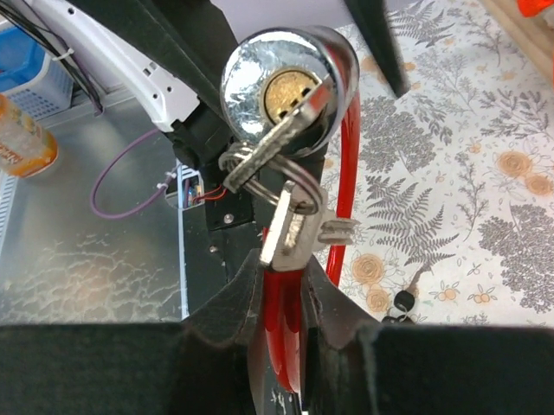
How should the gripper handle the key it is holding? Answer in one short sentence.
Hold the key firmly by its red part and move it gently so that the ring doesn't tug on the other key in the lock.
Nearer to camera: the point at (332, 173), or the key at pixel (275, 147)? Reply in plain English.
From the camera's viewpoint, the closer of the point at (332, 173) and the key at pixel (275, 147) is the key at pixel (275, 147).
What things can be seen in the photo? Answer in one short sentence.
There are keys on a ring, a metal lock with a key in it, a red cable, a purple cable, a blue and white basket, a container with orange contents and a floral-patterned surface.
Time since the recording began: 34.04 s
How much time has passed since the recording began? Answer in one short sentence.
34.04 seconds have passed since the recording began.
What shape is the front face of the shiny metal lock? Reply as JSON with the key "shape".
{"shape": "round"}
